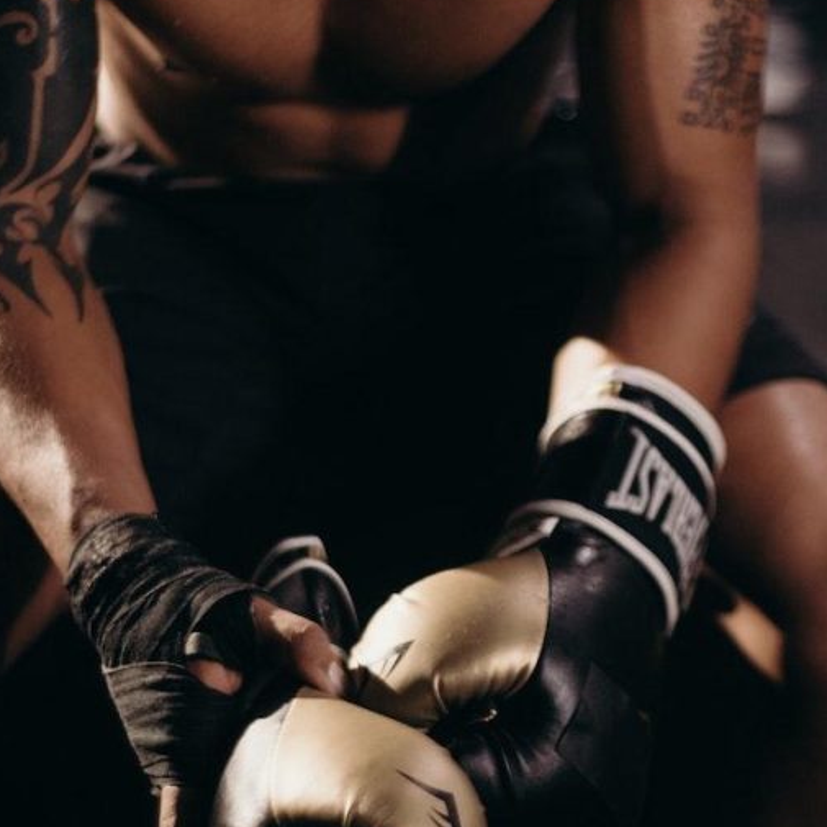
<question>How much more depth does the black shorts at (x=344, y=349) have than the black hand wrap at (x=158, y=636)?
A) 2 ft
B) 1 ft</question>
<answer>B</answer>
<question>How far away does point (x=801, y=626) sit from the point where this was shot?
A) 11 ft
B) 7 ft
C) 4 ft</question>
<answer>C</answer>
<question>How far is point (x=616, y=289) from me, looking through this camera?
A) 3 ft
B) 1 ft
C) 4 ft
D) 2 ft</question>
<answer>C</answer>
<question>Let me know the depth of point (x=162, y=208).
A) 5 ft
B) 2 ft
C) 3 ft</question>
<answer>A</answer>
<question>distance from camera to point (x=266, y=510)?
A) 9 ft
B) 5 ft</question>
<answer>B</answer>
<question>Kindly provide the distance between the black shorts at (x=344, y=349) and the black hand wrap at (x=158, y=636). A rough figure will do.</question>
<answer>1 ft</answer>
